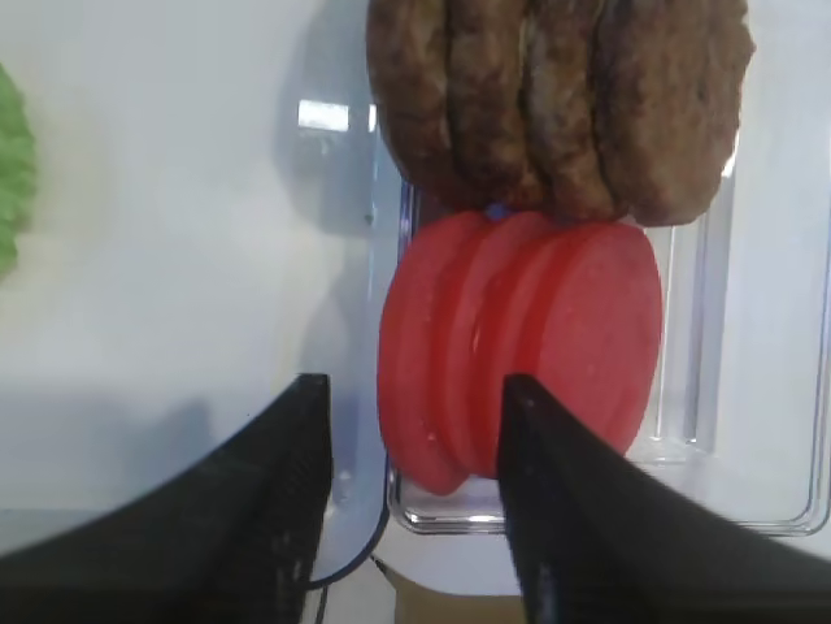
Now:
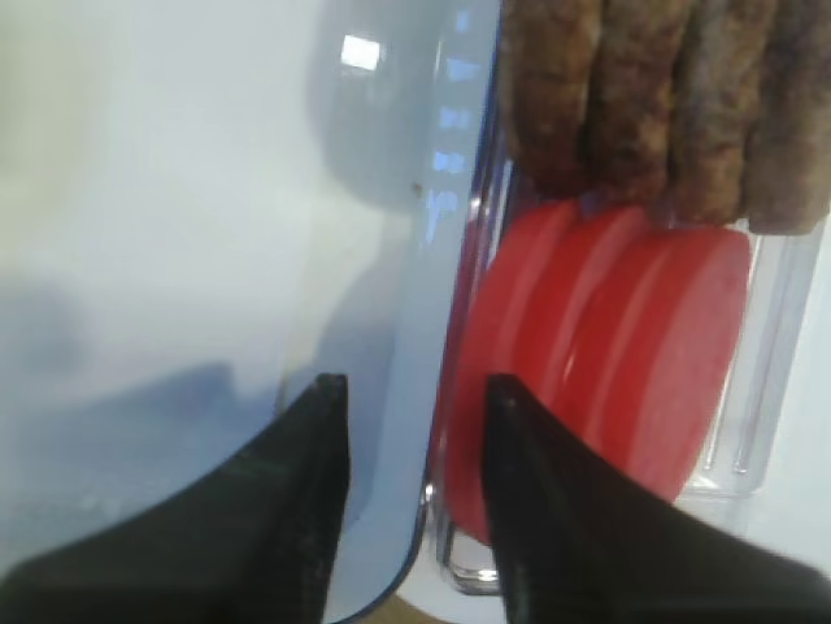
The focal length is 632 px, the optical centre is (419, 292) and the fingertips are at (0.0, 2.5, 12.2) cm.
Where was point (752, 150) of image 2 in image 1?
[602, 157]
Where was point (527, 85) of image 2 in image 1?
[396, 124]
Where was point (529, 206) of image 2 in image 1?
[436, 218]
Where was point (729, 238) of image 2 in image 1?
[616, 230]
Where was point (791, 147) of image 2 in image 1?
[628, 151]
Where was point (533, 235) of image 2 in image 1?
[429, 238]
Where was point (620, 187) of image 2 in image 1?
[499, 195]
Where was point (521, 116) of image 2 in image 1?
[399, 146]
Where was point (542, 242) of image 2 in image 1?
[438, 243]
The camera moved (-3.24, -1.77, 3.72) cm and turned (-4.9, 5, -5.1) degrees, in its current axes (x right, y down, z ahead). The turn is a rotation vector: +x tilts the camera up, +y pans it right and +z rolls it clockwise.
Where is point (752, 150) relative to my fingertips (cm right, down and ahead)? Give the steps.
In image 1: (602, 157)
Lens distortion: small
With the camera's turn undone = (602, 157) rotated by (4.9, -5, 5.1) degrees = (560, 118)
Disparity in x = 560 - 752 = -192 px
Pixels from centre = 560 - 419 = 141 px
Depth = (focal length × move right - pixels from centre × move ahead) / disparity = (632 × (-3.24) - 141 × 3.72) / (-192) = (-2047.68 - 524.52) / (-192) = -2572.2 / (-192) = 13.4 cm
Right of the camera = (x - centre x) × depth / focal length = (752 - 419) × 13.4 / 632 = 7.1 cm
Down from the camera = (y - centre y) × depth / focal length = (150 - 292) × 13.4 / 632 = -3.0 cm
From the fingertips = (right, down, depth) - fingertips = (7.1, -3.0, 13.4) - (0.0, 2.5, 12.2) = (7.1, -5.5, 1.2) cm
Would closing now pinch that exact spot? no
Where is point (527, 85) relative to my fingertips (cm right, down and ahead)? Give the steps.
In image 1: (396, 124)
Lens distortion: small
With the camera's turn undone = (396, 124) rotated by (4.9, -5, 5.1) degrees = (357, 60)
Disparity in x = 357 - 527 = -170 px
Pixels from centre = 357 - 419 = -62 px
Depth = (focal length × move right - pixels from centre × move ahead) / disparity = (632 × (-3.24) - (-62) × 3.72) / (-170) = (-2047.68 - (-230.64)) / (-170) = -1817.04 / (-170) = 10.7 cm
Right of the camera = (x - centre x) × depth / focal length = (527 - 419) × 10.7 / 632 = 1.8 cm
Down from the camera = (y - centre y) × depth / focal length = (85 - 292) × 10.7 / 632 = -3.5 cm
From the fingertips = (right, down, depth) - fingertips = (1.8, -3.5, 10.7) - (0.0, 2.5, 12.2) = (1.8, -6.0, -1.5) cm
Would closing now pinch that exact spot? no
